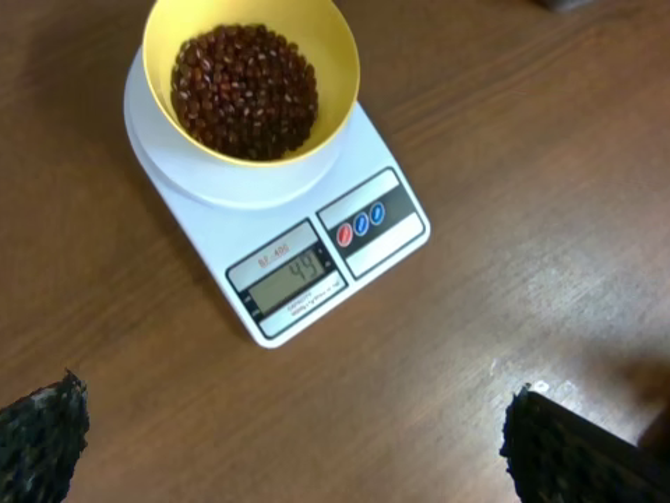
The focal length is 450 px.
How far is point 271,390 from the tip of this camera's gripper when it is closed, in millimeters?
228

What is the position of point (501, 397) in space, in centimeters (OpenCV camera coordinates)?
(12.9, 11.3, 35.9)

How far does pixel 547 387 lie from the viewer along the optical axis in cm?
37.2

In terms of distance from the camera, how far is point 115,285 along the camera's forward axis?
0.951 feet

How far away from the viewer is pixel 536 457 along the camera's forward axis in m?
0.091

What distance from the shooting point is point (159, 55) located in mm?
249

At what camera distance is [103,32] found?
307 mm

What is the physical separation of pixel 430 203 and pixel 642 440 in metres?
0.268

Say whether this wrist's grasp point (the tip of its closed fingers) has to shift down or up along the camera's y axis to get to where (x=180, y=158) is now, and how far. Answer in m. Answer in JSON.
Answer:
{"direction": "up", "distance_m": 0.090}

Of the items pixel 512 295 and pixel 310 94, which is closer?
pixel 310 94

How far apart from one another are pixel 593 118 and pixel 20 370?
491 mm

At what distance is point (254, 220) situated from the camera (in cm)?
29.7

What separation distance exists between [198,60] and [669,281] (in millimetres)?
431

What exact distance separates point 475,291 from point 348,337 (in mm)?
110

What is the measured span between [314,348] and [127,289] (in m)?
0.134

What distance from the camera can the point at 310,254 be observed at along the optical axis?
310 mm

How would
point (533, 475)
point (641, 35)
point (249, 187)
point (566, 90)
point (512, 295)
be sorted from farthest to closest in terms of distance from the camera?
point (641, 35)
point (566, 90)
point (512, 295)
point (249, 187)
point (533, 475)

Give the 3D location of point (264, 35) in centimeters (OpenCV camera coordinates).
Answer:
(-4.6, -13.9, 28.8)

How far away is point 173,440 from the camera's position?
0.949ft

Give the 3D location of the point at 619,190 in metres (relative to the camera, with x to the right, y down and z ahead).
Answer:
(0.250, -0.054, 0.415)

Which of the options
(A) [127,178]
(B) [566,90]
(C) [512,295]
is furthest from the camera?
(B) [566,90]

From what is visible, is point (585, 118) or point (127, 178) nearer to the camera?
point (127, 178)

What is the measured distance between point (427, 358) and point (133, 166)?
254 millimetres

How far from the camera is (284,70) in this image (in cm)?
29.1

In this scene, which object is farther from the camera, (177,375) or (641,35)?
(641,35)

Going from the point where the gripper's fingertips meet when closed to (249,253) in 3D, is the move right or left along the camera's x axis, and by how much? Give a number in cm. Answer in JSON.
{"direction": "left", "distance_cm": 4.9}

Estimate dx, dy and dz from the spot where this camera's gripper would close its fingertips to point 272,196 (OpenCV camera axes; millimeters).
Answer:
(-33, -69, 193)
